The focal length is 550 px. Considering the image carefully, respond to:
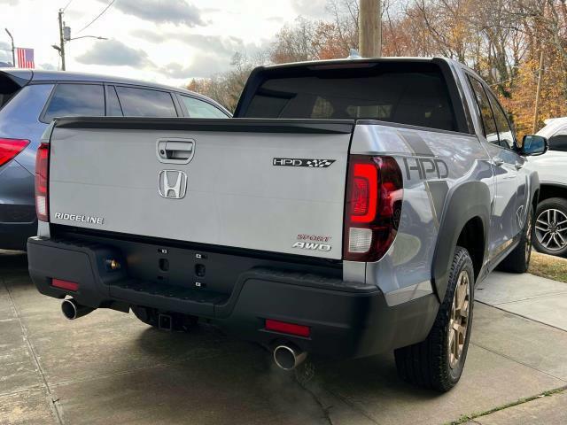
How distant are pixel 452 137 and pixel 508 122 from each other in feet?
7.45

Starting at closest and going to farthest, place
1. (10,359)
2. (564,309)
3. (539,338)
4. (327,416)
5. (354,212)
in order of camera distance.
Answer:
(354,212), (327,416), (10,359), (539,338), (564,309)

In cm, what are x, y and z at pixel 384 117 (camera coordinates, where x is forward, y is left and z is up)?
(400, -73, 69)

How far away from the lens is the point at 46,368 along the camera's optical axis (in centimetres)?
328

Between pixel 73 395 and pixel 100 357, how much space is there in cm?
53

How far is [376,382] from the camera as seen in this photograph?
3.19 m

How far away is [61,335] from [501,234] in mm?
3329

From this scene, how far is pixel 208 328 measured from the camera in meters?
4.02

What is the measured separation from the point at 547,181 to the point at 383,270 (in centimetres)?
558

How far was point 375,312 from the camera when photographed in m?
2.27

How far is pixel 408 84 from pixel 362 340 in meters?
2.19

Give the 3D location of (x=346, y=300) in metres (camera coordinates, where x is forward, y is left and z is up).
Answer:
(2.23, -0.26, -0.36)

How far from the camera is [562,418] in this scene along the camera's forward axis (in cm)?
285

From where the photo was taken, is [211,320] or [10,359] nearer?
[211,320]

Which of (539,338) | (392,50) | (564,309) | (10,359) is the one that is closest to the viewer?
(10,359)

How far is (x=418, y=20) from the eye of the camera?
3566cm

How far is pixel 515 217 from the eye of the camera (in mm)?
4746

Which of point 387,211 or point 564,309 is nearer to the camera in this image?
point 387,211

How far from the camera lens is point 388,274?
233 cm

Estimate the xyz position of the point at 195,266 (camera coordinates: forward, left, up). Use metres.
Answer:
(2.71, 0.43, -0.27)

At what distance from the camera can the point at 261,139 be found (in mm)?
2457

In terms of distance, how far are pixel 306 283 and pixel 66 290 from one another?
1411 mm
